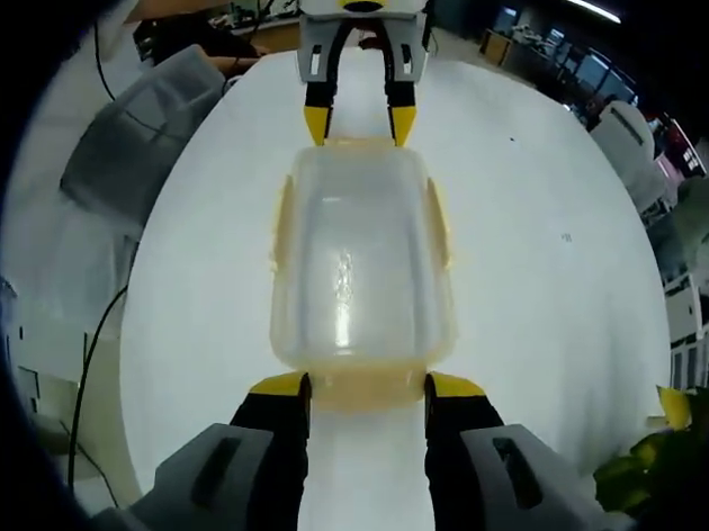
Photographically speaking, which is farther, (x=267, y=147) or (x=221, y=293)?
(x=267, y=147)

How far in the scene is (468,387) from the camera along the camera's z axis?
83mm

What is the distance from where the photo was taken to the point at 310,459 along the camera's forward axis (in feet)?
0.489

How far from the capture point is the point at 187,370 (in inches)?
6.81

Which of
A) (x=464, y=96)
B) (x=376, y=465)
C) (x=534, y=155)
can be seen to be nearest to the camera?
(x=376, y=465)

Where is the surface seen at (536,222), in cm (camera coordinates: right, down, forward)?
(24.5, -6.1, 25.0)

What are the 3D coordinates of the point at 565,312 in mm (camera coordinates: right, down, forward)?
(257, 56, 201)

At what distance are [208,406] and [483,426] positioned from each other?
0.724ft

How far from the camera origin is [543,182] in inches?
11.25

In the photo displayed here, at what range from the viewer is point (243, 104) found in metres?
0.350

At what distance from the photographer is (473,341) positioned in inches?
7.56

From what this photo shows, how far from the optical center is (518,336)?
19.2 centimetres

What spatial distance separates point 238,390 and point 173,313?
109mm

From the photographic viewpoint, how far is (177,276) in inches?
8.31

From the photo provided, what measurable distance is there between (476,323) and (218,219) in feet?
0.963

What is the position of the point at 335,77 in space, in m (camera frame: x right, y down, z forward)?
(-0.017, -0.158, 0.153)

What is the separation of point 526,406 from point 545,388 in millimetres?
33

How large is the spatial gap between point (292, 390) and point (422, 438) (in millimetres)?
145

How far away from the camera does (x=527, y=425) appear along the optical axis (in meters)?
0.153

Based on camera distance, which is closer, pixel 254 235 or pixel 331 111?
pixel 331 111

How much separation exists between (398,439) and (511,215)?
0.282 metres

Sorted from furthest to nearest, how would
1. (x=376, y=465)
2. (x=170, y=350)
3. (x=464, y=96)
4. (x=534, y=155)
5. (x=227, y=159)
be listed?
(x=464, y=96) → (x=534, y=155) → (x=227, y=159) → (x=170, y=350) → (x=376, y=465)

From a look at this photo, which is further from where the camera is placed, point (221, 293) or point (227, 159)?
point (227, 159)
